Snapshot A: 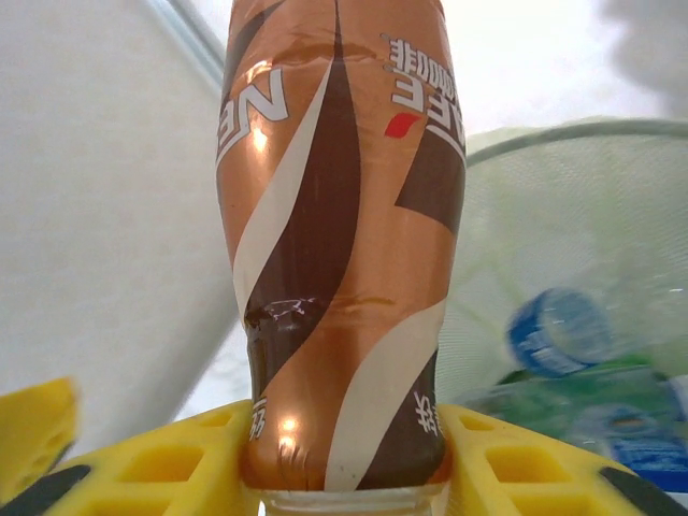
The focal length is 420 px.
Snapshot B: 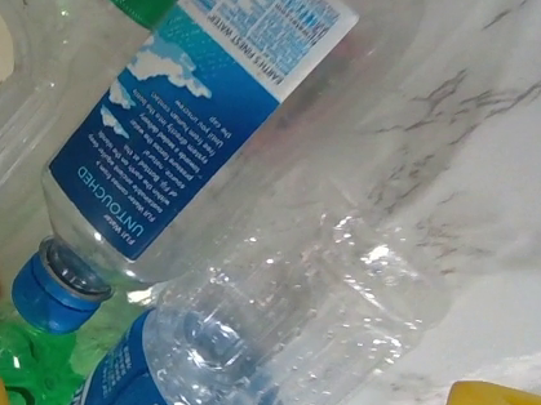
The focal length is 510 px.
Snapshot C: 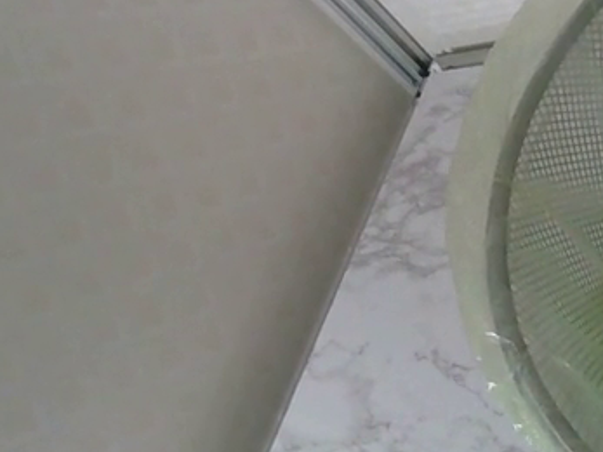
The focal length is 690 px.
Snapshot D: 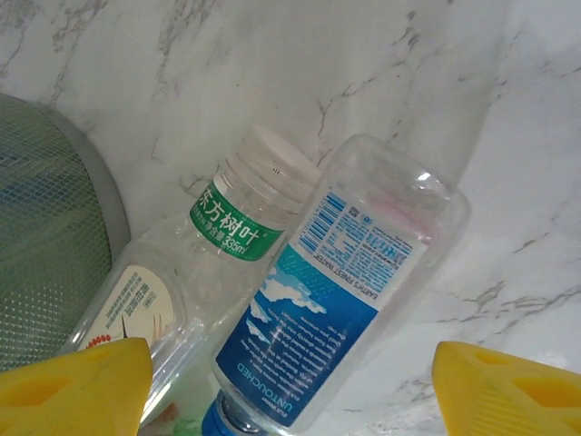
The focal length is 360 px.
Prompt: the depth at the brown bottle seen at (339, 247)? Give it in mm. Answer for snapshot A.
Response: 71 mm

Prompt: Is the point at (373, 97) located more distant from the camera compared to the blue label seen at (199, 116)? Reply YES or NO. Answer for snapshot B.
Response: YES

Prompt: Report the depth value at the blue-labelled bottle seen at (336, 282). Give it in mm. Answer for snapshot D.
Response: 124 mm

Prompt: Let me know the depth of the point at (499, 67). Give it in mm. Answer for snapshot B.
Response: 167 mm

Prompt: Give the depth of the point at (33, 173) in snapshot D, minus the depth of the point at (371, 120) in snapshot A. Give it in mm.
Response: 109 mm

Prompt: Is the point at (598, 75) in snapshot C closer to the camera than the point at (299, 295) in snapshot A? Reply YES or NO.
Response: NO

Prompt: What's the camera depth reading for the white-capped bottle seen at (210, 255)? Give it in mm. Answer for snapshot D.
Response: 147 mm

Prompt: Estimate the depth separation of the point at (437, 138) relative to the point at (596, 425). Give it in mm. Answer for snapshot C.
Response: 547 mm

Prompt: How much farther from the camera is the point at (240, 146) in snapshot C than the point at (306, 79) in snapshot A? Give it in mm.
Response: 674 mm

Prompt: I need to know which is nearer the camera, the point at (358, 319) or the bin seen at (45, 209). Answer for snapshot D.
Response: the point at (358, 319)

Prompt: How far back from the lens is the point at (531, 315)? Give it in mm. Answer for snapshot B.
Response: 172 mm

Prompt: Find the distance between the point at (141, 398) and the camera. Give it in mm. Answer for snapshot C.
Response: 685 mm

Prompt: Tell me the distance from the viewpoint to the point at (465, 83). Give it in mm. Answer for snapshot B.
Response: 170 mm

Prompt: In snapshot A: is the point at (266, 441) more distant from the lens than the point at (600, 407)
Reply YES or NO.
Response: NO

